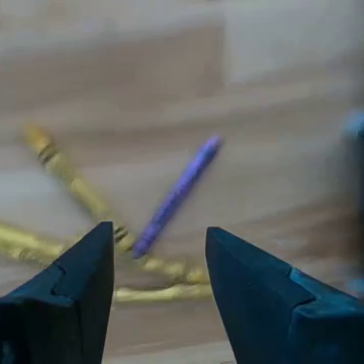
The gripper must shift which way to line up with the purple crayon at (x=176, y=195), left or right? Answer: right
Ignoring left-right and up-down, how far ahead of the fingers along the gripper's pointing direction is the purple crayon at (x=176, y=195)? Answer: ~0.082 metres
